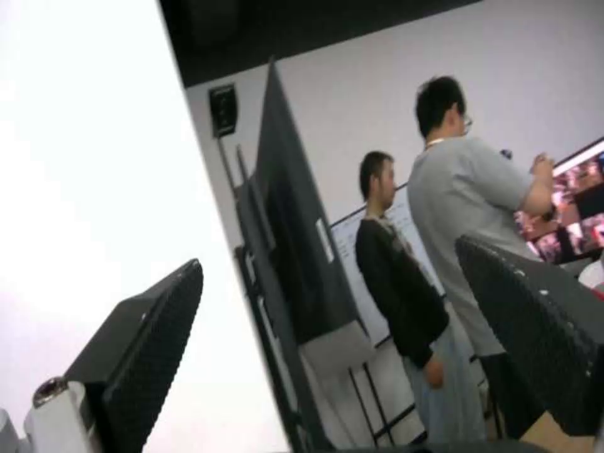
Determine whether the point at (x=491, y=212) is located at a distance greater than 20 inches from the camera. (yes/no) yes
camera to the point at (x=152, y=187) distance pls The point at (x=152, y=187) has a depth from the camera of 73.6 centimetres.
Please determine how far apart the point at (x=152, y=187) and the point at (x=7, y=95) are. The Euclidean distance from the point at (x=152, y=187) to the point at (x=7, y=95) measures 36.8 centimetres.
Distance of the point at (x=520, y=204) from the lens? Seen from the camera, the point at (x=520, y=204) lies at a depth of 105.6 centimetres.
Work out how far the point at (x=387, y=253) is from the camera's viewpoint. The z-distance from the camera to the point at (x=387, y=253) is 166.7 centimetres.
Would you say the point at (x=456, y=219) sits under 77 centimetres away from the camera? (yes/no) no
